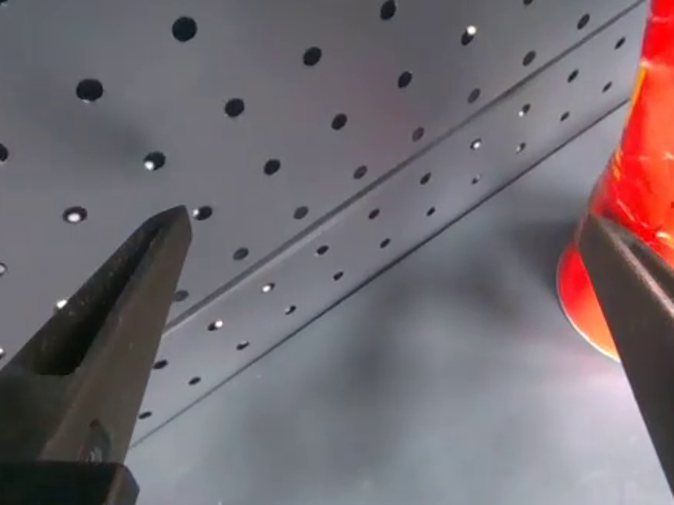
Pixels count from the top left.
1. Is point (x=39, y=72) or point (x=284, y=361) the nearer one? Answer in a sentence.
The closer one is point (x=39, y=72).
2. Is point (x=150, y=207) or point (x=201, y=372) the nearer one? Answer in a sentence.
The closer one is point (x=150, y=207).
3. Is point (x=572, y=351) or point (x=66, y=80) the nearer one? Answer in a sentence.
The closer one is point (x=66, y=80).
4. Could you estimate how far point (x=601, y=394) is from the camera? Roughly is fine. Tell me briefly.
7 inches or so.
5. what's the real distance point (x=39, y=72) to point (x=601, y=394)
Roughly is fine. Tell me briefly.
About 8 inches, straight-line.
